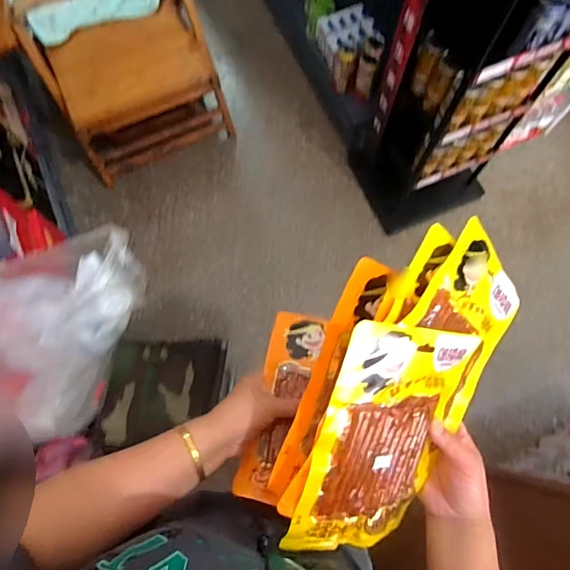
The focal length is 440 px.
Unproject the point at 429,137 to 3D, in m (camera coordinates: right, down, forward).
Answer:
(0.380, -0.386, 1.150)

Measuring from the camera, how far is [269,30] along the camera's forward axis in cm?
182.4

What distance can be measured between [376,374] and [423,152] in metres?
0.993

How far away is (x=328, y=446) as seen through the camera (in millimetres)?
359

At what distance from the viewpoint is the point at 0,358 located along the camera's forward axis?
23.44 inches

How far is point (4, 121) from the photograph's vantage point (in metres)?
1.184

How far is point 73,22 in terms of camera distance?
1.363 meters

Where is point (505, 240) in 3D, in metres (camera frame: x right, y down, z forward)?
(0.778, -0.156, 1.548)

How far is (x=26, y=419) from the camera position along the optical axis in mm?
643

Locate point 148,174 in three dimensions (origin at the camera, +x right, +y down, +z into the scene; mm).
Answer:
(-485, -392, 1558)

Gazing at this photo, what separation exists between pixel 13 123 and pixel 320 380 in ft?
4.197

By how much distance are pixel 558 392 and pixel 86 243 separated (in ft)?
4.743

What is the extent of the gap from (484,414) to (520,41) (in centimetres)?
100.5

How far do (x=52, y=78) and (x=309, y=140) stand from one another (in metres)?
0.831

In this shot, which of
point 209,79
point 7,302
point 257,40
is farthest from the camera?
point 257,40

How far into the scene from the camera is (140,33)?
4.505 feet

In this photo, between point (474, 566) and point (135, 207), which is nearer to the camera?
point (474, 566)

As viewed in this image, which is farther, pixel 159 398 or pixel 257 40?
pixel 257 40

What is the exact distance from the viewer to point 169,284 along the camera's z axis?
142.8 centimetres

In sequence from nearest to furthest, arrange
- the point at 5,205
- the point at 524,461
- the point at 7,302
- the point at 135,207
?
the point at 7,302 → the point at 5,205 → the point at 524,461 → the point at 135,207

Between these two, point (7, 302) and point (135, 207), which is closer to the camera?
point (7, 302)

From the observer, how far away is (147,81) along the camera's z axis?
4.223ft

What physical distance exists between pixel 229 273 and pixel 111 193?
19.93 inches
